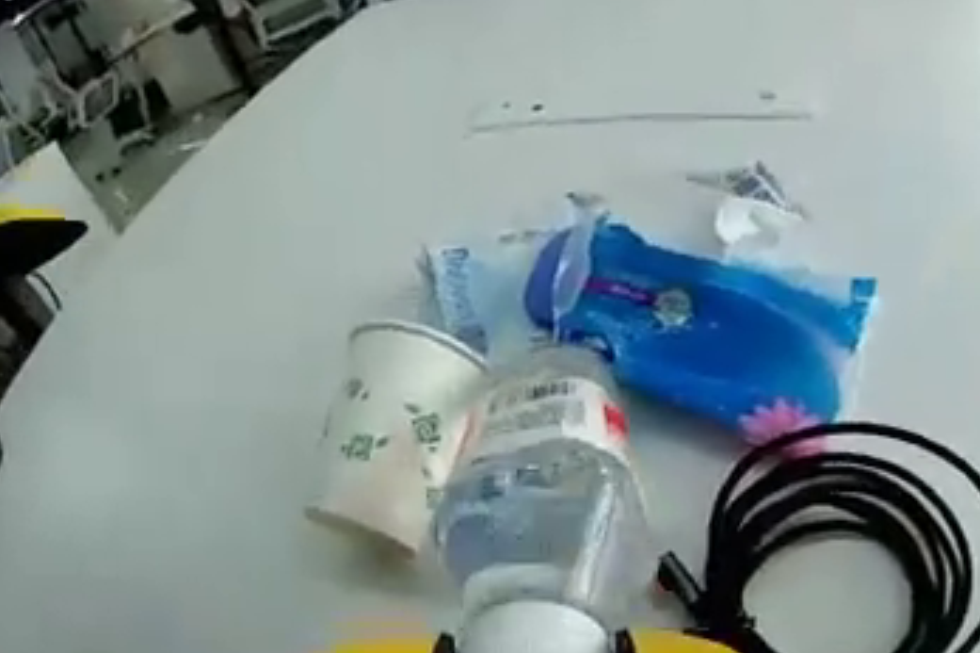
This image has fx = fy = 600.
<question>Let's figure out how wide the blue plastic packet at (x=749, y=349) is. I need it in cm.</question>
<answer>6.4</answer>
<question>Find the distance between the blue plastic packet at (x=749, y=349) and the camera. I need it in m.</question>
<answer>0.245</answer>
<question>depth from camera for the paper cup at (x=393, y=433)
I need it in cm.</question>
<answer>23.4</answer>
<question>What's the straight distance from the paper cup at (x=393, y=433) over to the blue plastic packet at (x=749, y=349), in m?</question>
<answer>0.154</answer>
